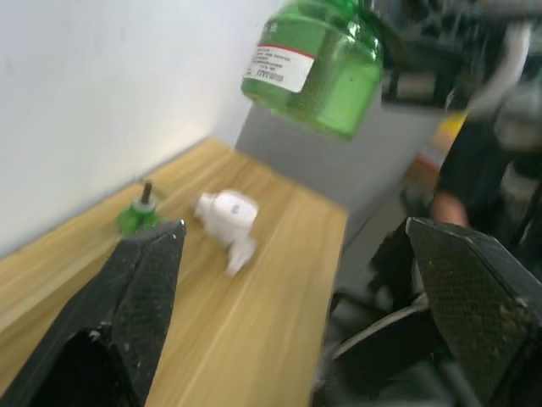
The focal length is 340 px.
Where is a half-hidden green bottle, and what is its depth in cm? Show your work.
Pixel: (315, 68)
Opposite edges: (262, 32), (379, 81)
Size in pixels = sqrt((379 - 262)**2 + (81 - 32)**2) = 127 px
Real size ~ 5.6 cm
Distance from the camera = focal length * real size / size in pixels = 340 * 5.6 / 127 = 15.0 cm
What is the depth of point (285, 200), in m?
0.562
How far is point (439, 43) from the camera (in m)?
0.151
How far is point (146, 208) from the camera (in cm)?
32.8
